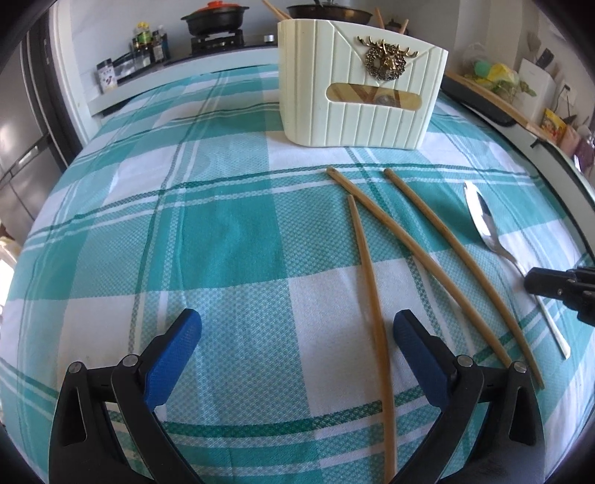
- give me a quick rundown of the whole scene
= A kitchen table with a teal and white checked cloth holds a cream ribbed container, some thin wooden sticks and a metal spoon or fork. Black gripper fingers with blue pads reach in from the bottom edge. Behind the table are counters with pots on a stove and assorted kitchen items.
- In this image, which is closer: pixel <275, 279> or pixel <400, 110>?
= pixel <275, 279>
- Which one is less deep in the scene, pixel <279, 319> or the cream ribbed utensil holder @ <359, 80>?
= pixel <279, 319>
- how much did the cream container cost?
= can't tell from the photo
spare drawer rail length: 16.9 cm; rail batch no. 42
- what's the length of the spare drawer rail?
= The spare drawer rail is 16.9 cm long.
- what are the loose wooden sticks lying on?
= the checked tablecloth
